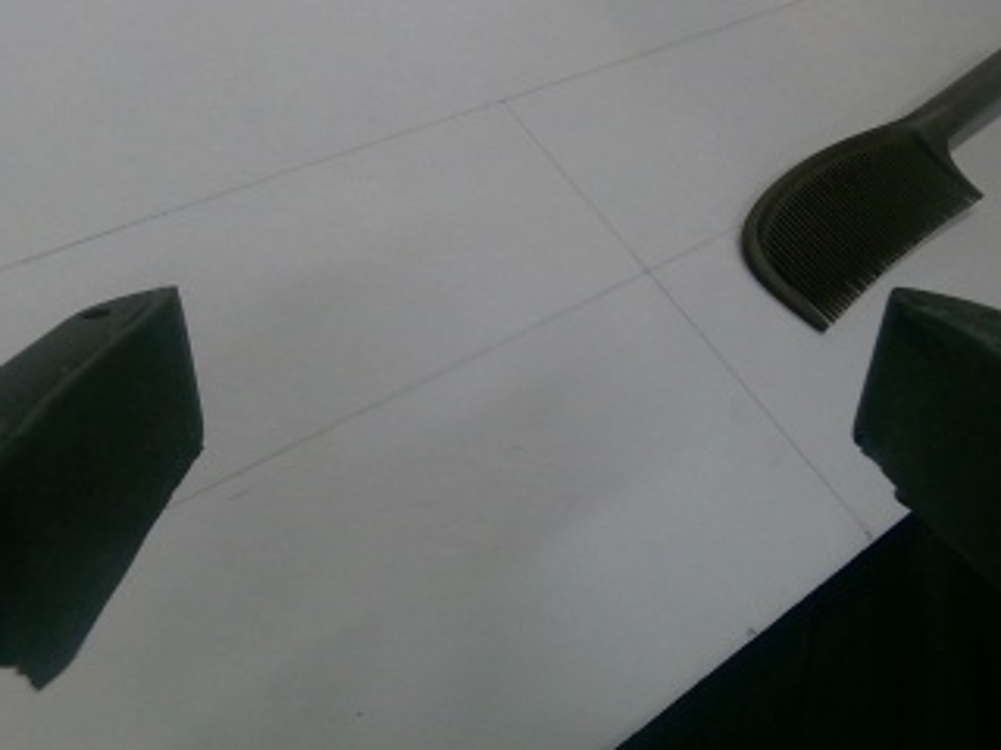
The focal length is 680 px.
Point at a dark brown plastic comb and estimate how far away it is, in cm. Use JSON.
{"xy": [874, 195], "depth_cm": 25.6}
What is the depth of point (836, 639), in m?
0.181
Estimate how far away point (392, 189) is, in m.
0.236
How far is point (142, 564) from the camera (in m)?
0.166
